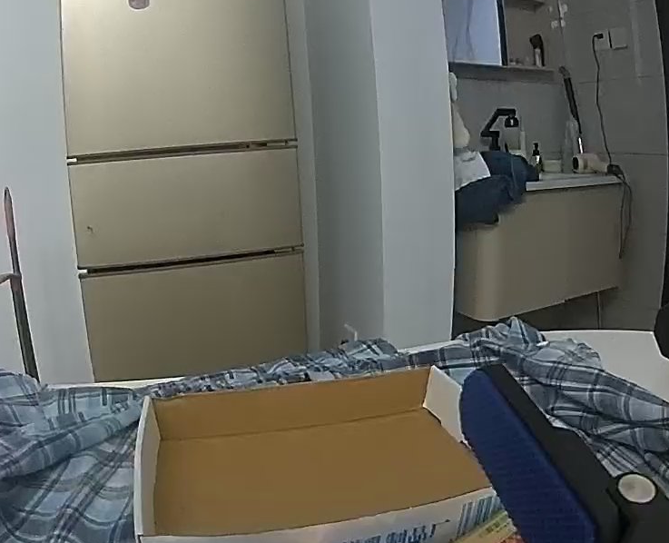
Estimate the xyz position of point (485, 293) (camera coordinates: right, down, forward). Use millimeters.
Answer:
(462, 74, 1667)

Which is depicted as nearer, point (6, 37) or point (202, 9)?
point (202, 9)

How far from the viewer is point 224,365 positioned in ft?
4.23

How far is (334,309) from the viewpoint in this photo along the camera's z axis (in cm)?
183.7

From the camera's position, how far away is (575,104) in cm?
219.1

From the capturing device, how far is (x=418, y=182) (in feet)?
4.92

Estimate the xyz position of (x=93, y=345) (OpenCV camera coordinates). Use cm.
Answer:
(-52.9, 17.6, 116.0)

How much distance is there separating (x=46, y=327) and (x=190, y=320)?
25.65 inches

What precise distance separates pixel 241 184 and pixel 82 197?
0.36 meters

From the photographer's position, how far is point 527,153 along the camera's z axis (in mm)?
2161

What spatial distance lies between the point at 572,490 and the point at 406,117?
4.743 ft

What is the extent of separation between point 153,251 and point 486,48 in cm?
161.2

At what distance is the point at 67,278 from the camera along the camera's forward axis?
156.4cm

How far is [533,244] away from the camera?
167.1 cm

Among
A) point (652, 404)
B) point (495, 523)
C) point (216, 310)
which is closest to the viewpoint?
point (495, 523)

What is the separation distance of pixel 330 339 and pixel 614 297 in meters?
1.23

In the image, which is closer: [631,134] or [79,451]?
[79,451]

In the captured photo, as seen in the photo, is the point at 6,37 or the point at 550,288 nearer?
the point at 6,37

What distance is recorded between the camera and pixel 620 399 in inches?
14.89

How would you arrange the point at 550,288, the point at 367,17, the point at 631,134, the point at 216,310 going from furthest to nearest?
the point at 631,134 > the point at 550,288 > the point at 367,17 > the point at 216,310

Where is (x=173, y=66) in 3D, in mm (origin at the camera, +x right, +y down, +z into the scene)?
(-340, -441, 1111)

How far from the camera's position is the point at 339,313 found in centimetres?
181.0

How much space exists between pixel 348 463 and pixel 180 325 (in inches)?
35.86
